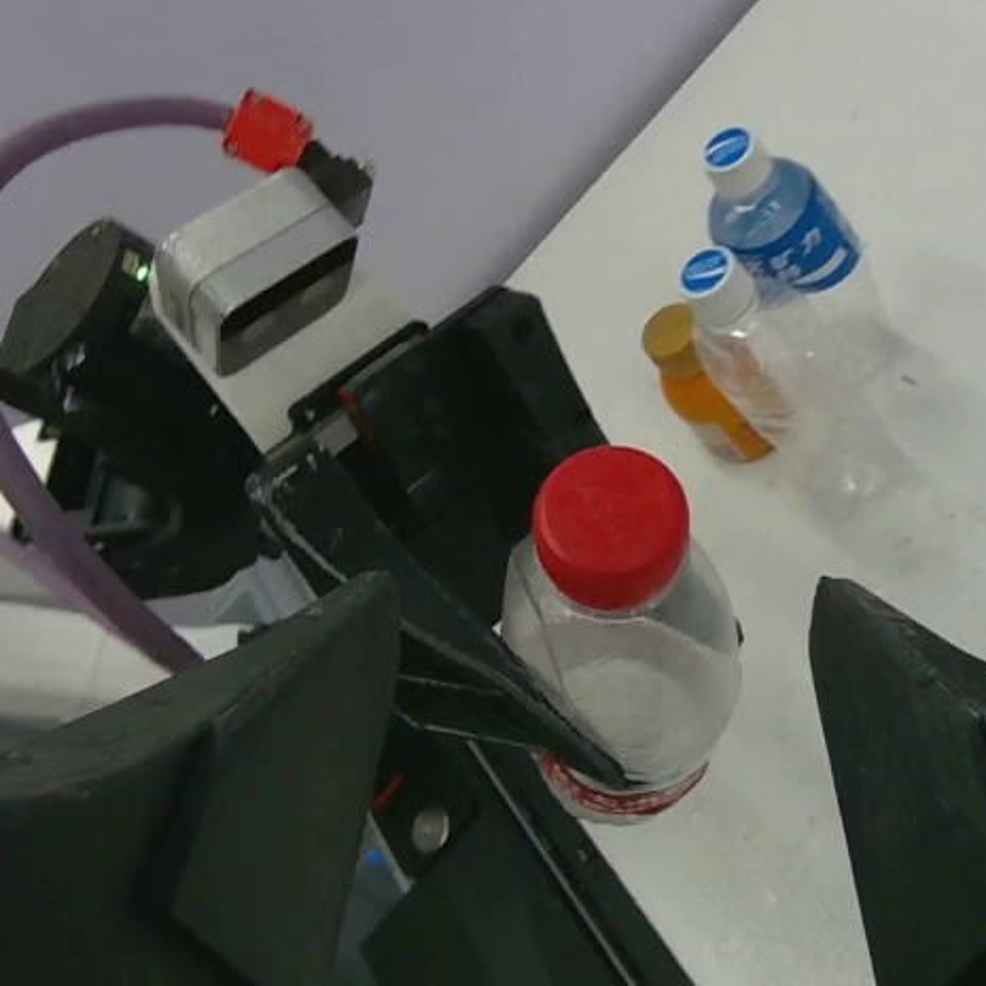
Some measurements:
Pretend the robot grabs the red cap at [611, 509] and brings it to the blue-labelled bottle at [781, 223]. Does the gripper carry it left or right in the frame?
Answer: Right
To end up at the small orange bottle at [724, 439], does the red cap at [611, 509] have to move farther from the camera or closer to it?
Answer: Farther
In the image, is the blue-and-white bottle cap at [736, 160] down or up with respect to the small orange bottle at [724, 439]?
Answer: Up
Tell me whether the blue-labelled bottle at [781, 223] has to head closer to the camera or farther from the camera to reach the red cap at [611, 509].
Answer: Closer
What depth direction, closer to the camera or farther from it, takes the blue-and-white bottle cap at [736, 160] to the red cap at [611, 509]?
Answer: Closer
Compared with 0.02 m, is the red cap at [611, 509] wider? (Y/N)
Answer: Y
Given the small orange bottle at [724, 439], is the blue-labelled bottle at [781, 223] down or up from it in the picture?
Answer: Up
